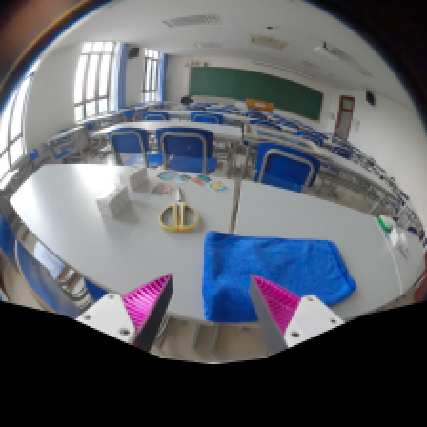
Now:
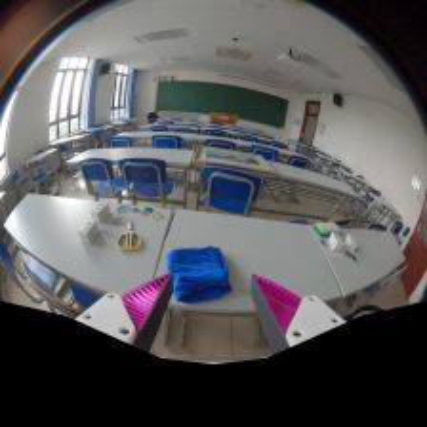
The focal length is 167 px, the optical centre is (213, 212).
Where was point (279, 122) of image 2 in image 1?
[314, 115]
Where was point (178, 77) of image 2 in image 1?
[211, 63]
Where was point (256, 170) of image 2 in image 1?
[311, 153]
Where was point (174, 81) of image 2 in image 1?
[207, 67]
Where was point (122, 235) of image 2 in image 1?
[168, 207]
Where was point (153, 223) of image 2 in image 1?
[213, 195]
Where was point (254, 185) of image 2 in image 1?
[313, 167]
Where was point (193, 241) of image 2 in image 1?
[273, 222]
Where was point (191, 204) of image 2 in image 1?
hidden
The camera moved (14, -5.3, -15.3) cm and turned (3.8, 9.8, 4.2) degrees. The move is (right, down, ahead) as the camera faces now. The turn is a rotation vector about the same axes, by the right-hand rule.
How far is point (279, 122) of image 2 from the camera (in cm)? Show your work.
In image 1: (314, 115)
Lens distortion: too large to triangulate
Depth by eye ≈ 636.0 cm
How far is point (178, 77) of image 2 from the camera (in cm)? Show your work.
In image 1: (211, 63)
Lens distortion: too large to triangulate
Depth by eye ≈ 491.1 cm
